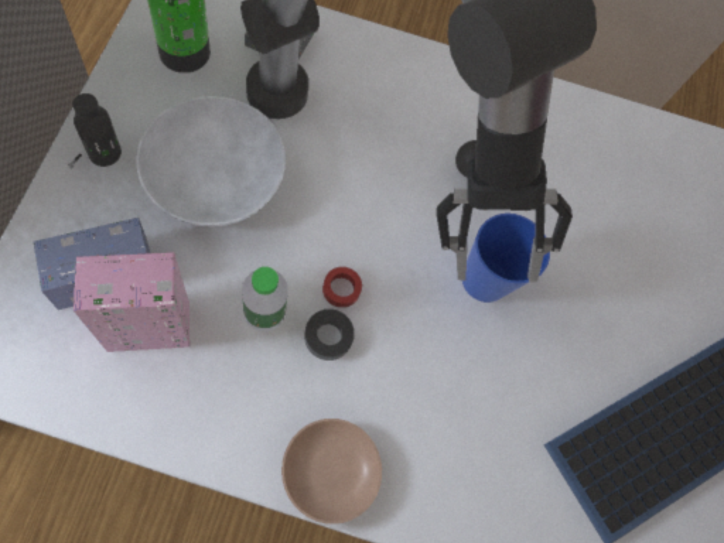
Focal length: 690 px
<question>Compute the depth difference, the cup at pixel (501, 256) minus the bottle at pixel (265, 299). Answer in a sentence.</question>
<answer>From the viewpoint, the cup at pixel (501, 256) is farther than the bottle at pixel (265, 299) by approximately 14.8cm.</answer>
<question>camera to the bowl at pixel (211, 161) distance pls
Answer in a sentence.</question>
<answer>The distance from the camera to the bowl at pixel (211, 161) is 95.0cm.</answer>
<question>From where the camera sits, does pixel (699, 20) lie nearer than the keyboard at pixel (673, 431)? Reply YES or NO.</question>
<answer>NO</answer>
<question>Along the viewing direction, how far away is pixel (177, 27)? Tell me briefly.</question>
<answer>Pixel (177, 27) lies at roughly 90.9cm from the camera.</answer>
<question>Which has more distance from the camera: pixel (58, 249) or pixel (365, 6)? Answer in a sentence.</question>
<answer>Comparing how far pixel (365, 6) and pixel (58, 249) are from the camera, the farther is pixel (365, 6).</answer>
<question>farther from camera: pixel (652, 33) than pixel (303, 536)? Reply YES or NO.</question>
<answer>YES</answer>
<question>Depth reading at pixel (272, 530)? Tell me briefly.</question>
<answer>From the lens, pixel (272, 530) is about 156.9cm away.</answer>
<question>Between the keyboard at pixel (673, 431) and the cup at pixel (501, 256), how far is it? Answer in a sentence.</question>
<answer>The actual distance between the cup at pixel (501, 256) and the keyboard at pixel (673, 431) is close to 30.2cm.</answer>
